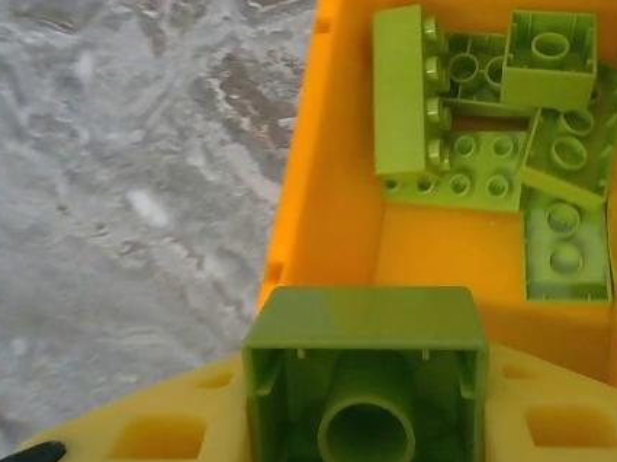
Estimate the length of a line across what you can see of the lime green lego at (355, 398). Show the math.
Real size ≈ 3.0 cm
Edges: (248, 398), (484, 398)
Apparent size = 484 - 248 = 236 px
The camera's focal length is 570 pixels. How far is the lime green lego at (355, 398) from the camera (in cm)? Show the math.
Depth = focal length × real size / apparent size = 570 × 3.0 / 236 = 7.2 cm
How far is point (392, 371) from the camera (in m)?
0.08
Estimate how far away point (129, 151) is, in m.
0.33
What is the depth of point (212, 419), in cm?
6.9
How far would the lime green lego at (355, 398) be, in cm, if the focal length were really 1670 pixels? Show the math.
Depth = focal length × real size / apparent size = 1670 × 3.0 / 236 = 21.2 cm
